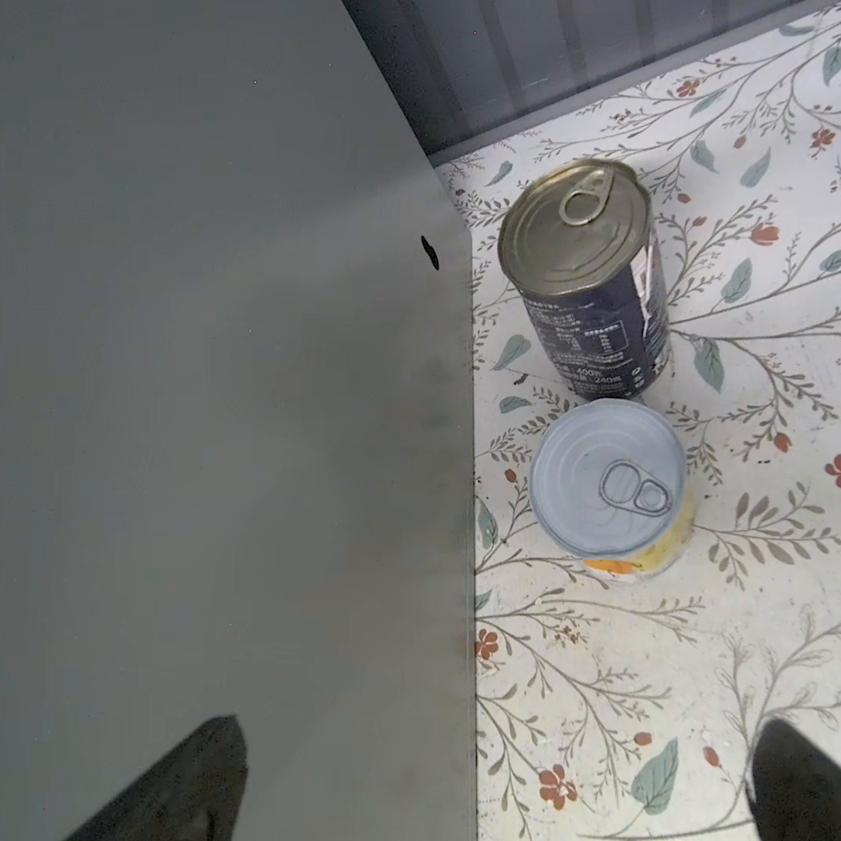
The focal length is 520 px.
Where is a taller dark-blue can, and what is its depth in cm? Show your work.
Position in the image: (578, 243)
Edges: (520, 293), (661, 270)
Span in the image = √((661 − 520)² + (293 − 270)²) = 143 px
Physical span ≈ 6.7 cm
Distance from the camera = focal length × physical span ÷ span in the image = 520 × 6.7 ÷ 143 = 24.4 cm
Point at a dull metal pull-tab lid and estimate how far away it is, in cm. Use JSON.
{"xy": [594, 185], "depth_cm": 25.1}
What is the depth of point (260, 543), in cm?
16.8
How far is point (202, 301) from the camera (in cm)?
16.0
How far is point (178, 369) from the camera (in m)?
0.149
